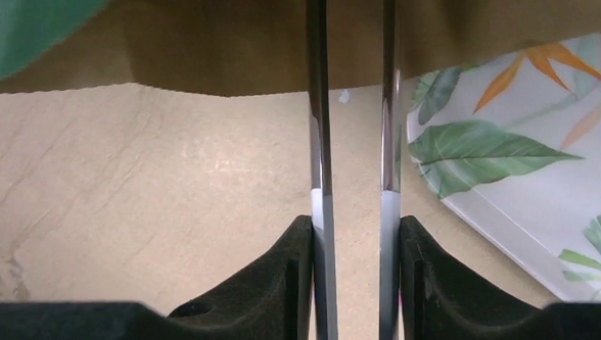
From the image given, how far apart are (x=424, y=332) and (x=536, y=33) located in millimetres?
149

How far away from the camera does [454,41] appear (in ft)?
0.606

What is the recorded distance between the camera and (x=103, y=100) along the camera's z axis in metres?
0.254

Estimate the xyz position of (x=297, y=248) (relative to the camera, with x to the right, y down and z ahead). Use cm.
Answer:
(0.0, 2.0, 11.1)

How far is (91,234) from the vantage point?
0.276 metres

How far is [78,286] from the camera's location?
0.947 feet

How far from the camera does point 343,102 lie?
21.6cm

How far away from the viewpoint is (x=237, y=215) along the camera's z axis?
0.808ft

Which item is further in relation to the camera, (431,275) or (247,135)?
(247,135)

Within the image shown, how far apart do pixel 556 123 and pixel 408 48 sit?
0.245 feet

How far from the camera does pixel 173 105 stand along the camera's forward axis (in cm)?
24.2

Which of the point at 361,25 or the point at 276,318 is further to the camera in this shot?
the point at 361,25

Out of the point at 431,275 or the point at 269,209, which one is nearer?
the point at 431,275

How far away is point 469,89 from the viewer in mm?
193

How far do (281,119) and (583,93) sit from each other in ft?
0.464

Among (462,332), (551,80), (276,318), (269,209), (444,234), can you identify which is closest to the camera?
(462,332)

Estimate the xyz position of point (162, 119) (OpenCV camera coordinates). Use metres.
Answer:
(-0.072, -0.026, 0.246)

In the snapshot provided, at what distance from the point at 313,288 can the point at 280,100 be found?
0.119m

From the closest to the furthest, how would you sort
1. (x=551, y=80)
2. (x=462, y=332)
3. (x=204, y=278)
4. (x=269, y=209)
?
(x=462, y=332), (x=551, y=80), (x=269, y=209), (x=204, y=278)

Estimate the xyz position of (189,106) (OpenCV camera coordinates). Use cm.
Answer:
(-5.6, -3.3, 24.0)

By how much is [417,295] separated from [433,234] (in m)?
0.128

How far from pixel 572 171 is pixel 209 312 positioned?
0.592 ft

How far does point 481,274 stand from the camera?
0.700 feet
